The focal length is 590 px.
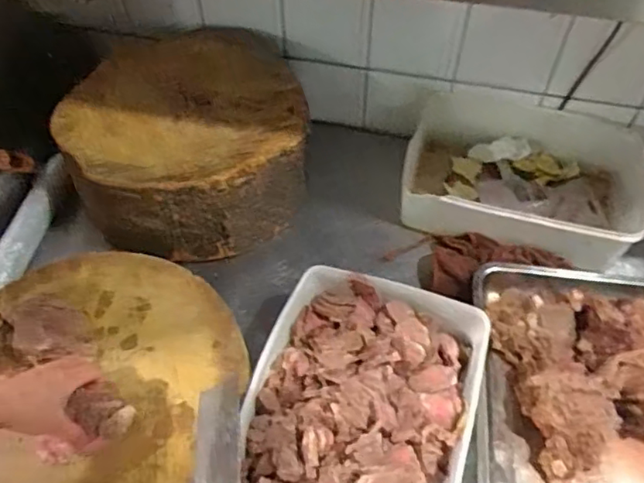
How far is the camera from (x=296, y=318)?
2.649 ft

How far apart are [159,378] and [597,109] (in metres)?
0.811

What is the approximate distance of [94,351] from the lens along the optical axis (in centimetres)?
74.6

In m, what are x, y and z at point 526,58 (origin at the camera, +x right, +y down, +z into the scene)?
(0.323, -0.289, 0.949)

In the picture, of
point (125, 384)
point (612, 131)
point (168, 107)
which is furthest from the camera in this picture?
point (612, 131)

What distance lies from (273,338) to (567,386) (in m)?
0.371

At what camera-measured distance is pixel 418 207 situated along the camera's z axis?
95.1cm

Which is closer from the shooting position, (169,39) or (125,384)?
(125,384)

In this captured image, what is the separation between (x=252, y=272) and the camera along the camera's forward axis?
3.119 ft

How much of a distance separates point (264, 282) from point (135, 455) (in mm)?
347

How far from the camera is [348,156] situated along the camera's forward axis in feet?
3.896

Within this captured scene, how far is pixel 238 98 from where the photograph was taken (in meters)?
0.909

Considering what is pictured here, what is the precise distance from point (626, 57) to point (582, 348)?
0.446m

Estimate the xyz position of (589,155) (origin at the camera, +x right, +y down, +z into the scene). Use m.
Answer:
(0.457, -0.147, 1.031)

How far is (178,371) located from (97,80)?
511mm

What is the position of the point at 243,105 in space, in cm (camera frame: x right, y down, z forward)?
(-12.1, -20.8, 90.3)

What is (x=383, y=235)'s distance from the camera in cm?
97.9

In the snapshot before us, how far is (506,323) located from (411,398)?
21.1cm

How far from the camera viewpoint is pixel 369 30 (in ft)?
3.194

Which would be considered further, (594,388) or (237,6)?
(237,6)

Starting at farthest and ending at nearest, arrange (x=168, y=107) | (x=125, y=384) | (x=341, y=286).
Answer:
(x=168, y=107), (x=341, y=286), (x=125, y=384)

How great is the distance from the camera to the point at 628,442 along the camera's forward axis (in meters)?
0.789

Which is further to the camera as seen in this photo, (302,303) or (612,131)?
(612,131)
